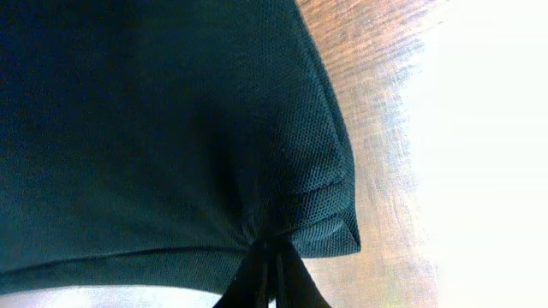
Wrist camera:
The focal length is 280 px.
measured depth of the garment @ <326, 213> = 9.8 cm
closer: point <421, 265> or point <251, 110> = Point <251, 110>
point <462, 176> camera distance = 9.4 cm
